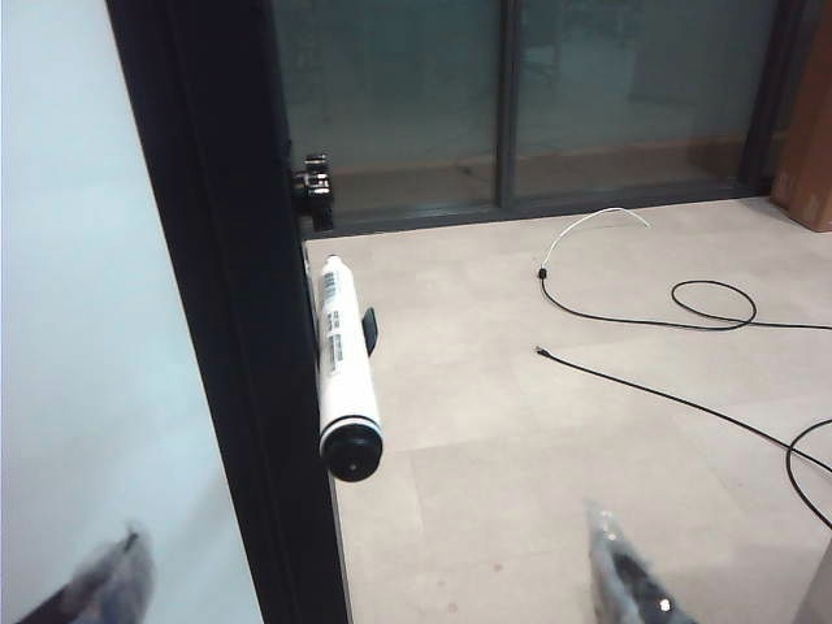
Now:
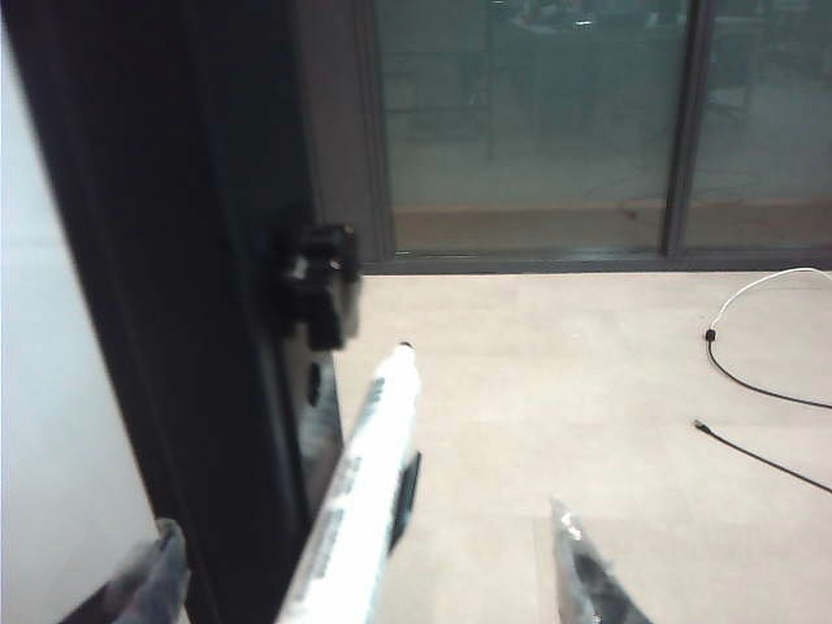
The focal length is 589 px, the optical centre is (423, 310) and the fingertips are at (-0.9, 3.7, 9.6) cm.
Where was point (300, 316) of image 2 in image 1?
[306, 211]
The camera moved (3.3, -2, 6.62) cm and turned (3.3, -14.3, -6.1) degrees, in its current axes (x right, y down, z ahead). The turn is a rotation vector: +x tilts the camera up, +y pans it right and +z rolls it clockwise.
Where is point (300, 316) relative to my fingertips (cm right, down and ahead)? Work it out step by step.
Match in image 1: (306, 211)
Lens distortion: small
With the camera's turn undone = (306, 211) rotated by (-3.3, 14.3, 6.1) degrees = (464, 243)
Disparity in x = 464 - 300 = 164 px
Pixels from centre = 464 - 423 = 41 px
Depth = (focal length * move right - pixels from centre * move ahead) / disparity = (589 * 3.3 - 41 * 6.62) / 164 = (1943.7 - 271.42) / 164 = 1672.28 / 164 = 10.2 cm
Right of the camera = (x - centre x) * depth / focal length = (300 - 423) * 10.2 / 589 = -2.1 cm
Down from the camera = (y - centre y) * depth / focal length = (316 - 310) * 10.2 / 589 = 0.1 cm
Offset = (right, down, depth) - fingertips = (-2.1, 0.1, 10.2) - (-0.9, 3.7, 9.6) = (-1.2, -3.6, 0.6) cm
Would closing now pinch that exact spot? no
